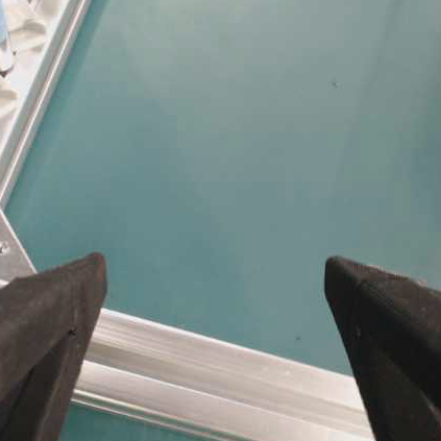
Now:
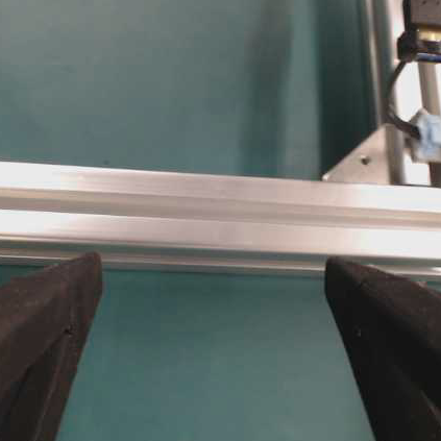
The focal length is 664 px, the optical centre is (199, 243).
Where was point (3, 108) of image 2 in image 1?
[205, 258]
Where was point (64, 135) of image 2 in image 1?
[261, 299]
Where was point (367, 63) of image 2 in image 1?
out of view
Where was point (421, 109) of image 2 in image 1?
out of view
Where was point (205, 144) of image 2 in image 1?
hidden
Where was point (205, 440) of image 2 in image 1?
out of view
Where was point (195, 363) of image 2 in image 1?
out of view
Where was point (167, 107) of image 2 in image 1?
hidden
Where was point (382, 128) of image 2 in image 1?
out of view
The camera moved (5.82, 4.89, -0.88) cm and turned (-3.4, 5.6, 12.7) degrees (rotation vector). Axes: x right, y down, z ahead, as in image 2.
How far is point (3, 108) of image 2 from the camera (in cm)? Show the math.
Same point in image 1: (205, 258)
Lens distortion: small
Corrected for the turn = (205, 258) rotated by (3.4, -5.6, -12.7) degrees = (139, 224)
Shift in x = 139 − 3 = 136 px
Pixels from centre = 139 − 199 = -60 px
Depth = (focal length × move right − pixels from centre × move ahead) ÷ shift = (664 × 5.82 − (-60) × (-0.88)) ÷ 136 = (3864.48 − 52.8) ÷ 136 = 3811.68 ÷ 136 = 28.0 cm
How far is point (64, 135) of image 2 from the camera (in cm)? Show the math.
Same point in image 1: (261, 299)
Lens distortion: small
Corrected for the turn = (261, 299) rotated by (3.4, -5.6, -12.7) degrees = (203, 252)
Shift in x = 203 − 64 = 139 px
Pixels from centre = 203 − 199 = 4 px
Depth = (focal length × move right − pixels from centre × move ahead) ÷ shift = (664 × 5.82 − 4 × (-0.88)) ÷ 139 = (3864.48 − (-3.52)) ÷ 139 = 3868 ÷ 139 = 27.8 cm
